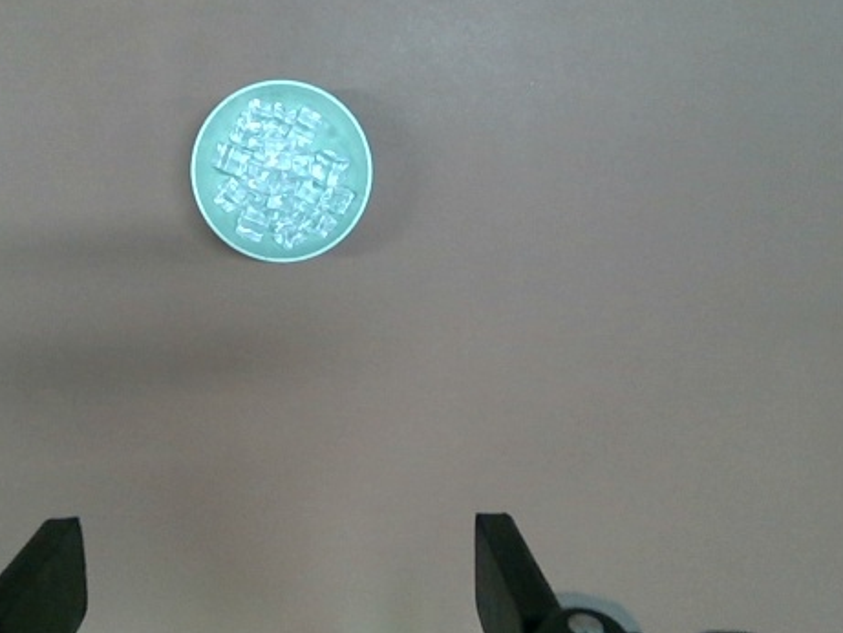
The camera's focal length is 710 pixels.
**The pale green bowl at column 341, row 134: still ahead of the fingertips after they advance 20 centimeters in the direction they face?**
Yes

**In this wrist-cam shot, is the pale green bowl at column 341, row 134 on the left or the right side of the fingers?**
From what I can see, right.

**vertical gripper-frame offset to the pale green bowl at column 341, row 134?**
Just 12.2 centimeters up.

